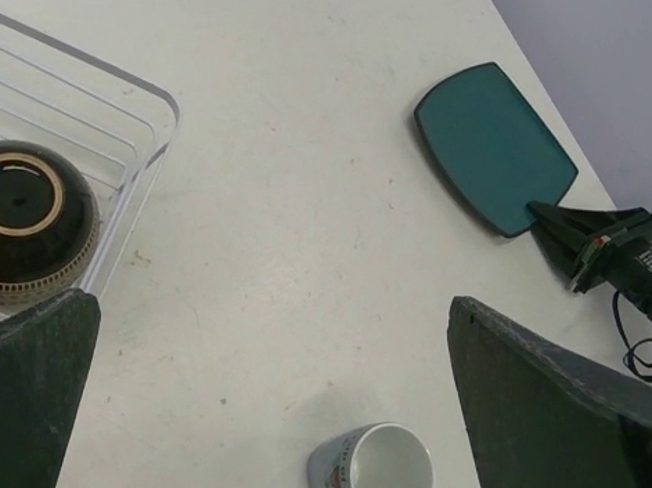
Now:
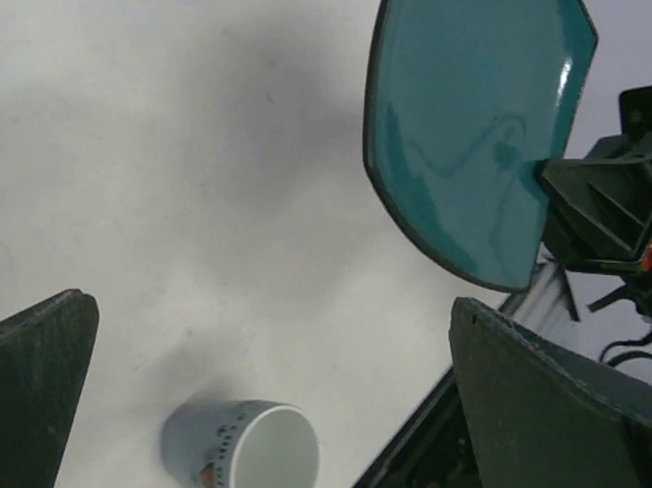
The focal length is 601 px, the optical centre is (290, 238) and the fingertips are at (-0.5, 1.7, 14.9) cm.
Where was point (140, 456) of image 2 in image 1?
[288, 483]
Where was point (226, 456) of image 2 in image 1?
[347, 458]
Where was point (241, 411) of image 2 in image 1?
[361, 429]
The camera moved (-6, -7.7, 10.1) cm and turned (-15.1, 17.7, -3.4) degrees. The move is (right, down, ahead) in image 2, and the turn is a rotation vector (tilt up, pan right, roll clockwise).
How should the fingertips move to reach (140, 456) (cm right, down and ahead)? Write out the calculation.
Match in image 1: (288, 483)
Lens distortion: small
Corrected for the turn = (288, 483) rotated by (15.1, -17.7, 3.4) degrees = (92, 313)
Parallax in y = 313 − 456 = -143 px
Pixels from centre = 313 − 238 = 75 px
Depth = (focal length × move down − pixels from centre × move ahead) ÷ parallax = (601 × (-7.7) − 75 × 10.1) ÷ (-143) = (-4627.7 − 757.5) ÷ (-143) = -5385.2 ÷ (-143) = 37.7 cm
Right of the camera = (x − centre x) × depth ÷ focal length = (140 − 290) × 37.7 ÷ 601 = -9.4 cm
Down from the camera = (y − centre y) × depth ÷ focal length = (456 − 238) × 37.7 ÷ 601 = 13.7 cm
Offset = (right, down, depth) − fingertips = (-9.4, 13.7, 37.7) − (-0.5, 1.7, 14.9) = (-8.9, 12.0, 22.8) cm
Between the fingers? no
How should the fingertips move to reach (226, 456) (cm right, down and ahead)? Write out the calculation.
Match in image 1: (347, 458)
Lens distortion: small
Corrected for the turn = (347, 458) rotated by (15.1, -17.7, 3.4) degrees = (152, 290)
Parallax in y = 290 − 456 = -166 px
Pixels from centre = 290 − 238 = 52 px
Depth = (focal length × move down − pixels from centre × move ahead) ÷ parallax = (601 × (-7.7) − 52 × 10.1) ÷ (-166) = (-4627.7 − 525.2) ÷ (-166) = -5152.9 ÷ (-166) = 31.0 cm
Right of the camera = (x − centre x) × depth ÷ focal length = (226 − 290) × 31.0 ÷ 601 = -3.3 cm
Down from the camera = (y − centre y) × depth ÷ focal length = (456 − 238) × 31.0 ÷ 601 = 11.2 cm
Offset = (right, down, depth) − fingertips = (-3.3, 11.2, 31.0) − (-0.5, 1.7, 14.9) = (-2.8, 9.5, 16.1) cm
Between the fingers? no
